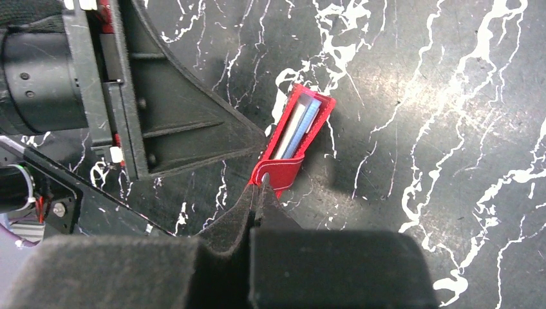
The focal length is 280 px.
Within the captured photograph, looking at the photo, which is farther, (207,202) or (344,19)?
(207,202)

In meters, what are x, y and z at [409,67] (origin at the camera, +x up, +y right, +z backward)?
(0.071, 0.107, -0.219)

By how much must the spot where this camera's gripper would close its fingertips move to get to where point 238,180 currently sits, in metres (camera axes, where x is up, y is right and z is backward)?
(-0.006, -0.028, -0.134)

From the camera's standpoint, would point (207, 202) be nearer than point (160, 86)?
No

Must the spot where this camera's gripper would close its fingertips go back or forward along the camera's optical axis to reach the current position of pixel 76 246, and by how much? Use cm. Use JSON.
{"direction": "back", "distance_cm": 11.7}

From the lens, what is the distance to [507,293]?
0.21 metres

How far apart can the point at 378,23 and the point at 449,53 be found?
58mm

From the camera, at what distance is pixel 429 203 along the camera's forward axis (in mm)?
225

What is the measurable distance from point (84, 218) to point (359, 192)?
362mm

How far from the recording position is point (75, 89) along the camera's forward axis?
153mm

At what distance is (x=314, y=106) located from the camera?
0.583 ft

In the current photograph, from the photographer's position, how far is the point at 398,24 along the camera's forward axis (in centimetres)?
21.9

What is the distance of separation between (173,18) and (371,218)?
278 millimetres

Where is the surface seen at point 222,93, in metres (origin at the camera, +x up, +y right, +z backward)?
(0.064, -0.051, -0.278)

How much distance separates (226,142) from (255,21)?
144 millimetres

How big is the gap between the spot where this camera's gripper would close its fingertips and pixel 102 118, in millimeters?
93

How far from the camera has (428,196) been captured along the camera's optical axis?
22.5 centimetres

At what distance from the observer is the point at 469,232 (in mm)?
218

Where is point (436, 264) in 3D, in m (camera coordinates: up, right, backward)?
(-0.089, 0.134, -0.228)

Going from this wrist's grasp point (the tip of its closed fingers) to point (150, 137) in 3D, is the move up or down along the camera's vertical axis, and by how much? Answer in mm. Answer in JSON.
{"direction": "up", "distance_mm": 28}

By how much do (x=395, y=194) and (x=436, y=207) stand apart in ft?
0.11

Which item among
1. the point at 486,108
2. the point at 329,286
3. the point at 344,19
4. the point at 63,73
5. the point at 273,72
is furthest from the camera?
the point at 273,72

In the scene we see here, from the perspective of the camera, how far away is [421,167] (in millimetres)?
224

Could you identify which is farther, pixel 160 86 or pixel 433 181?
pixel 433 181

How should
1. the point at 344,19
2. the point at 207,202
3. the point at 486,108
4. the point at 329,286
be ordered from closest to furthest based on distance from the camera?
the point at 329,286 → the point at 486,108 → the point at 344,19 → the point at 207,202

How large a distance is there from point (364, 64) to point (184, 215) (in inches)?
9.44

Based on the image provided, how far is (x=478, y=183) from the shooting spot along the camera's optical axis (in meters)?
0.21
